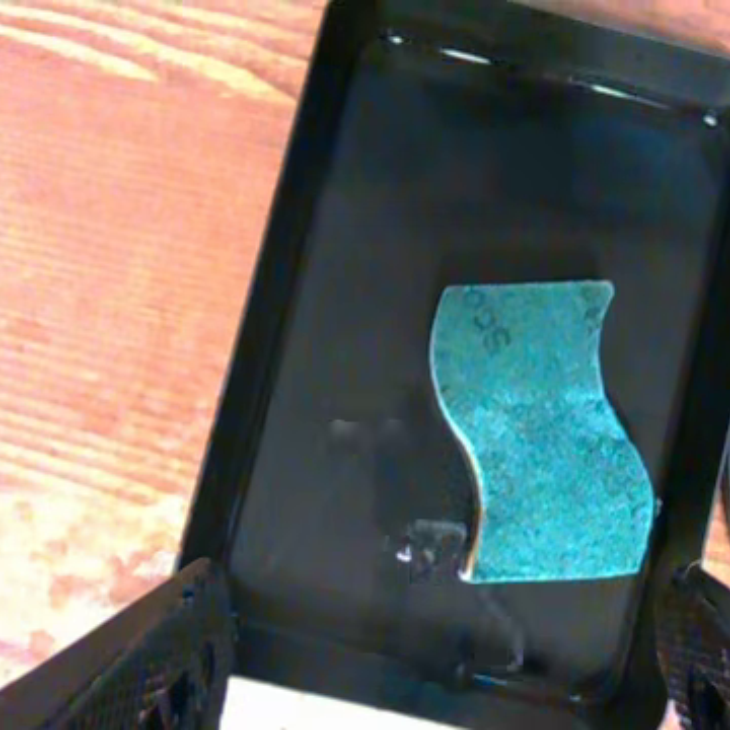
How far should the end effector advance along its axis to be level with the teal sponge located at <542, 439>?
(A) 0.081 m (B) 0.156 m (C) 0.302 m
B
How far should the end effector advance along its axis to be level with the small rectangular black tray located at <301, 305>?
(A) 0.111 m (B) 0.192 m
B
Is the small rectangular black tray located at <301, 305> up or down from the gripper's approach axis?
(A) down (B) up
A
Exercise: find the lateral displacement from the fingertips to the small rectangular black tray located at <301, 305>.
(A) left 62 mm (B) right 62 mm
A
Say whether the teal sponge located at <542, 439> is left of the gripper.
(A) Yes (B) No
B
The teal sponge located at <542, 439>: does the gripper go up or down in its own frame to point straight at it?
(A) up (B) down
B
